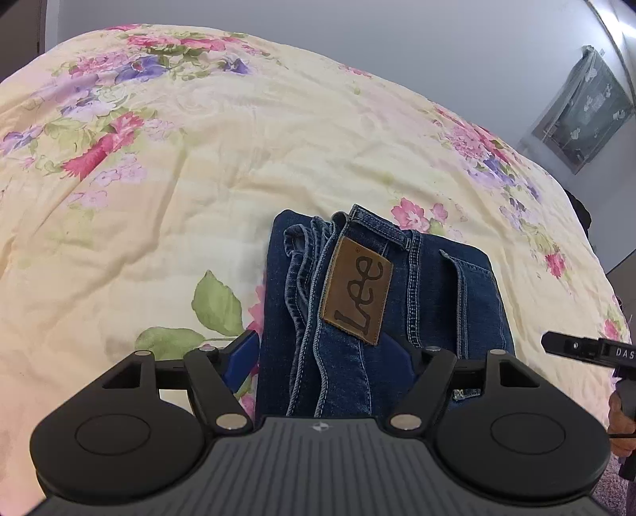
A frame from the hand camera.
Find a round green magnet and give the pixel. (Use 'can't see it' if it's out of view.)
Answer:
can't see it
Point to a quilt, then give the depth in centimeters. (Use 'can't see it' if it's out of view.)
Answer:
199,167, 27.1 cm
